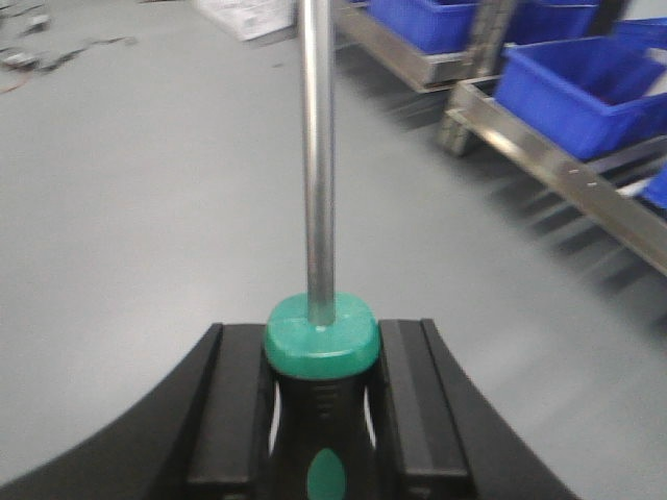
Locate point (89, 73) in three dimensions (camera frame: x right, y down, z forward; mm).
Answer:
(-916, -608, 2054)

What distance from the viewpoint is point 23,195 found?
5.124 feet

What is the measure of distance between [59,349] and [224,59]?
4.709 ft

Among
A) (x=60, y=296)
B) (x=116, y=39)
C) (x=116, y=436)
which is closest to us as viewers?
(x=116, y=436)

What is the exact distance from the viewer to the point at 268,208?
1601 mm

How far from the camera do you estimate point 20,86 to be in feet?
6.404

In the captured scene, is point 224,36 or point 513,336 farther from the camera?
point 224,36

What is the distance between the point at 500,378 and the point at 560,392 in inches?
5.58

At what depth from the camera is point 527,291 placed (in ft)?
4.787

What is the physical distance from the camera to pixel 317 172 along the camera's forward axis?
0.090 metres

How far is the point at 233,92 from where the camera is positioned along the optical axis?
204.7cm

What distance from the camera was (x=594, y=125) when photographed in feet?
4.103

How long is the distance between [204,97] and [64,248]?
2.765ft

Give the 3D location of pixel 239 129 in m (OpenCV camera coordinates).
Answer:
(-0.298, -0.355, 1.878)

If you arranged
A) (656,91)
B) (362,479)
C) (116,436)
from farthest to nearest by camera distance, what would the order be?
(656,91) → (362,479) → (116,436)

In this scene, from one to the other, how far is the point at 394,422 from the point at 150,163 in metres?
1.738

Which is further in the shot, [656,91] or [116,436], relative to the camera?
[656,91]

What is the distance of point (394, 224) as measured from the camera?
62.96 inches

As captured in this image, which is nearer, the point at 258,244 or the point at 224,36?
the point at 258,244

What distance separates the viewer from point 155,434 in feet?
0.255

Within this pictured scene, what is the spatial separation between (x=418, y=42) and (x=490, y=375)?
103.0 cm

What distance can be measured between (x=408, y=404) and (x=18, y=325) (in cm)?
140.0

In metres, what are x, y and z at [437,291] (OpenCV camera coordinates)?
(0.323, 0.179, 1.432)
